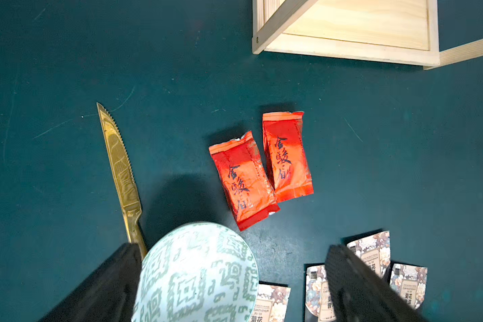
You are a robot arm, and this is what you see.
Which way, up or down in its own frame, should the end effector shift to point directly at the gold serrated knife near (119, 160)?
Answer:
down
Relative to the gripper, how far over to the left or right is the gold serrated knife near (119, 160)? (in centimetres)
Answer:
12.3 cm to the left
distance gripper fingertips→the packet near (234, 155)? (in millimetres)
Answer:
~167 mm
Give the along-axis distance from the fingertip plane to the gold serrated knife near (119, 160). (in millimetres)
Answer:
~142 mm
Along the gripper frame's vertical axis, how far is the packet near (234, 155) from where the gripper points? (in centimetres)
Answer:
5.5 cm down
